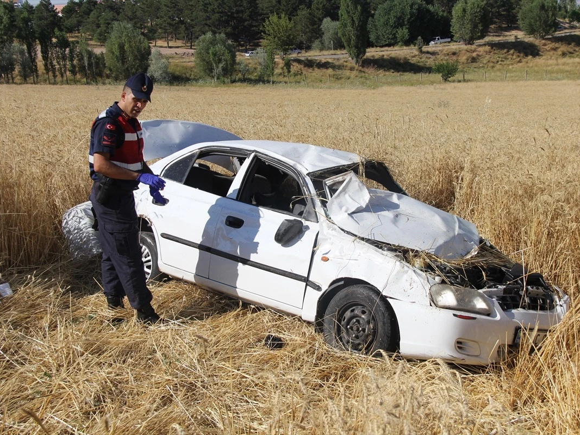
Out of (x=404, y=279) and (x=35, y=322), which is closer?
(x=404, y=279)

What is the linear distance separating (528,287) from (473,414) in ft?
4.48

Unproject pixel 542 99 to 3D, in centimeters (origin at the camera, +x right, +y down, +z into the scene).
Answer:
(1435, -673, 3064)

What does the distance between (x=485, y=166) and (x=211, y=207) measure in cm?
413

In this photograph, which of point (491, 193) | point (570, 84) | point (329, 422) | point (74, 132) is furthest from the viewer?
point (570, 84)

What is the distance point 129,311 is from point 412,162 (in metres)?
5.04

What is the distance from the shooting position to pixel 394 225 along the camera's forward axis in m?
4.20

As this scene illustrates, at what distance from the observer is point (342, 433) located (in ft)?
6.99

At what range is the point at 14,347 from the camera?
401 cm

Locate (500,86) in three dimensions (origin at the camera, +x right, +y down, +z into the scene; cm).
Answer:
(1787, -1115, 4584)

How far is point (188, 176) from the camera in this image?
17.3 ft

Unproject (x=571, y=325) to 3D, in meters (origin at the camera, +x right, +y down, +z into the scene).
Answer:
(1.78, 0.68, 3.39)

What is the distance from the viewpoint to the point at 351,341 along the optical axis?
3892 millimetres

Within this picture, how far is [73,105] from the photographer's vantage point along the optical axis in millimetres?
24741

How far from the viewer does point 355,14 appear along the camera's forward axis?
246 ft

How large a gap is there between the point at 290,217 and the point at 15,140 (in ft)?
18.4

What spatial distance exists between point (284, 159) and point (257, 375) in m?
1.94

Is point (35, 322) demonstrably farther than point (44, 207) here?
No

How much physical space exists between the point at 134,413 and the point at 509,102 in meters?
28.8

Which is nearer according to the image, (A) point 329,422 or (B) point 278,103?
(A) point 329,422

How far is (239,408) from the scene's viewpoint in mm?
3288

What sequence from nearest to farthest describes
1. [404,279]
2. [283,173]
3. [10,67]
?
1. [404,279]
2. [283,173]
3. [10,67]

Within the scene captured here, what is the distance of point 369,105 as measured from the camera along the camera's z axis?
2737cm
